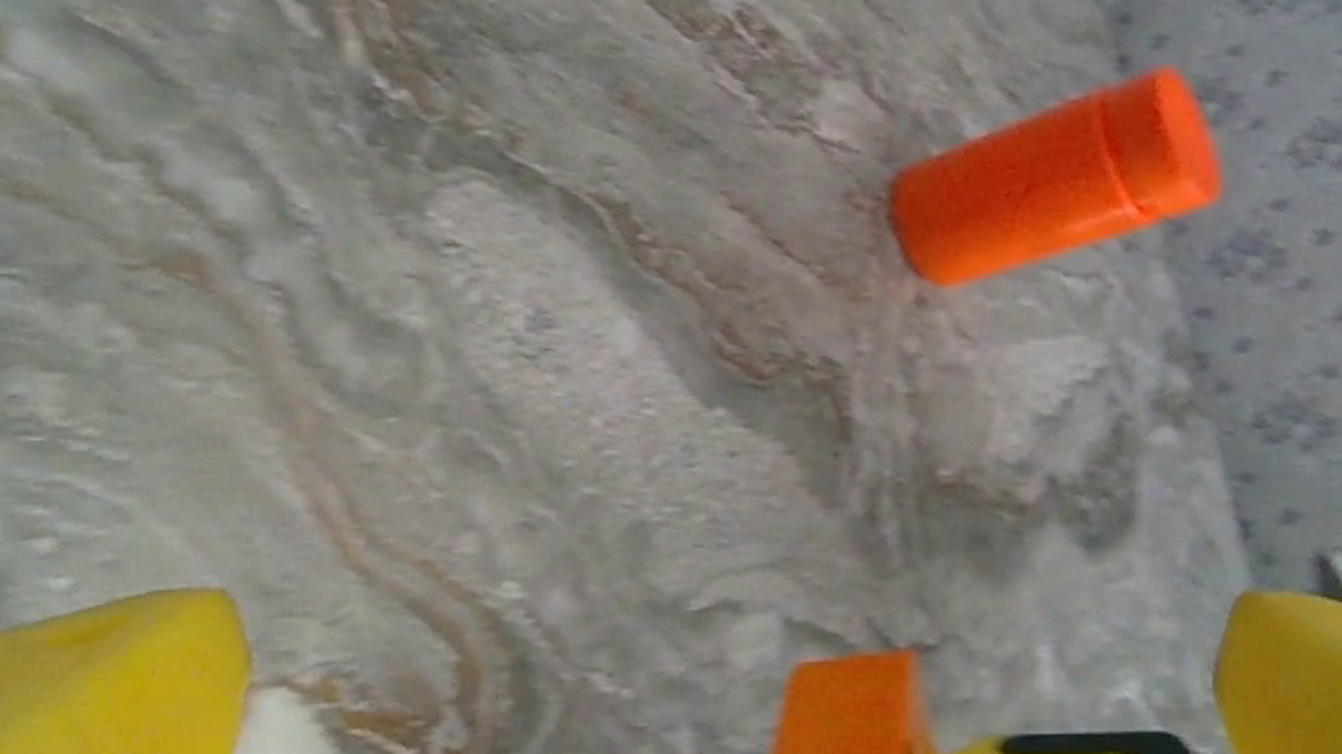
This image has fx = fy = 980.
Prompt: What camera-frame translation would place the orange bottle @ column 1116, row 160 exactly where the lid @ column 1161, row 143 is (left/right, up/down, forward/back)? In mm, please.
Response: 11 millimetres right; 5 millimetres up; 9 millimetres back.

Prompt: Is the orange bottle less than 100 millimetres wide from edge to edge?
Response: Yes.

